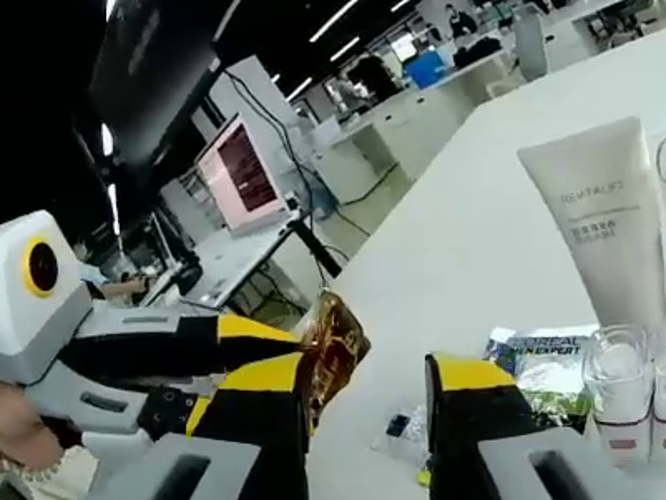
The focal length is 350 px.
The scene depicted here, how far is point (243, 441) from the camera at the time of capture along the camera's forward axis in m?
0.070

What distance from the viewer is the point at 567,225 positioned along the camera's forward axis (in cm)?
13.7

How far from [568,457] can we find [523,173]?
56.2cm

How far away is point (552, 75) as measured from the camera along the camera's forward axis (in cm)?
80.5

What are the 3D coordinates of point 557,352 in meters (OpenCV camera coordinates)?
(0.177, 0.090, 0.235)

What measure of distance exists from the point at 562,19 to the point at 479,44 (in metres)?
0.684

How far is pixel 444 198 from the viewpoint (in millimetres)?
650

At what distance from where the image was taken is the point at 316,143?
12.506 ft

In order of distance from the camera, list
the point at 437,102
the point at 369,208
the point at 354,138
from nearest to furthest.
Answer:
the point at 437,102
the point at 369,208
the point at 354,138

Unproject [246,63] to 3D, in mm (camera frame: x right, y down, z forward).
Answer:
(-1268, -2544, 4313)

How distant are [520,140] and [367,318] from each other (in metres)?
0.474

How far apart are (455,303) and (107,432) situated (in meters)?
0.368

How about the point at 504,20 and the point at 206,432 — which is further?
the point at 504,20

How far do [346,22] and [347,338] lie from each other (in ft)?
19.075

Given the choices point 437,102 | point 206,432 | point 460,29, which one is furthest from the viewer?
point 460,29

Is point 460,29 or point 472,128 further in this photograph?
point 460,29

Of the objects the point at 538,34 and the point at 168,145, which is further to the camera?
the point at 538,34

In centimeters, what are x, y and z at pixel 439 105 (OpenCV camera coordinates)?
(81.7, -111.2, 246.5)

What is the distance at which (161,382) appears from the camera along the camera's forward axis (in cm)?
17.6

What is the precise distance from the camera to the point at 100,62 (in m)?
0.712

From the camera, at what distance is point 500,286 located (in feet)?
1.170

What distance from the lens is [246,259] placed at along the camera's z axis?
0.689 metres

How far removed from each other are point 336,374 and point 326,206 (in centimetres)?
396.8
